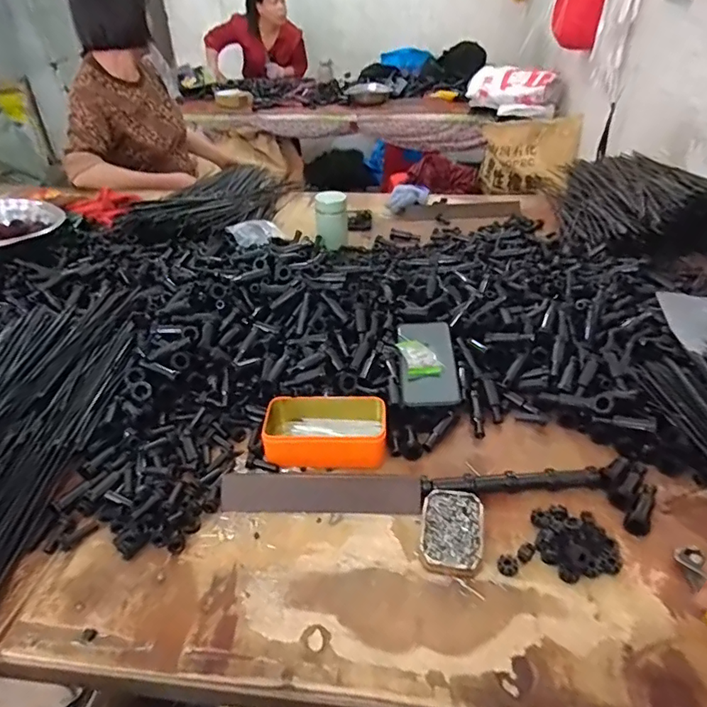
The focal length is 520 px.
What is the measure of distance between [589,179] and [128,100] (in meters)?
1.241

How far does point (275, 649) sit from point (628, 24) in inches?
63.94

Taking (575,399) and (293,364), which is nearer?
(575,399)

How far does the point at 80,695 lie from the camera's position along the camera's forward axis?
2.969ft

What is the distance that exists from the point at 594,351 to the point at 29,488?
2.298 feet

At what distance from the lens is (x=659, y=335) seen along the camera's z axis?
73.7cm

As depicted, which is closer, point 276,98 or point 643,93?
point 643,93

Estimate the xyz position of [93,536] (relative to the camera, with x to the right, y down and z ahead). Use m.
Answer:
(-0.273, 0.192, 0.546)

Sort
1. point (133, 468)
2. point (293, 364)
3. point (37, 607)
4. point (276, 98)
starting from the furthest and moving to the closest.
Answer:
point (276, 98) → point (293, 364) → point (133, 468) → point (37, 607)

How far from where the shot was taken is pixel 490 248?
38.87 inches

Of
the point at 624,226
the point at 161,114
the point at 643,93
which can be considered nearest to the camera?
the point at 624,226

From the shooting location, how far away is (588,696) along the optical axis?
16.17 inches

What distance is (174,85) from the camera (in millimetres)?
2383

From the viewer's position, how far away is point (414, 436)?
63.5cm

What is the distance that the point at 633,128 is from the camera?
1381 mm

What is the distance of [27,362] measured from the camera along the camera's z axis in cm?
71.4

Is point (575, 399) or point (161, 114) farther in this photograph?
point (161, 114)

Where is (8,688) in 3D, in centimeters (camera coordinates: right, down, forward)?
(-55.0, 53.4, 82.9)

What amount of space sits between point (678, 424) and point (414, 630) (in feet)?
1.242

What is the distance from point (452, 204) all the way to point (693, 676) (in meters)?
1.024

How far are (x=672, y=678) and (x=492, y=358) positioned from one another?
39.1cm

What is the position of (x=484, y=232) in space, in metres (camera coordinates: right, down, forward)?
(0.272, -0.252, 1.081)

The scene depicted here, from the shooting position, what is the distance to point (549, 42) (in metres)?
2.103
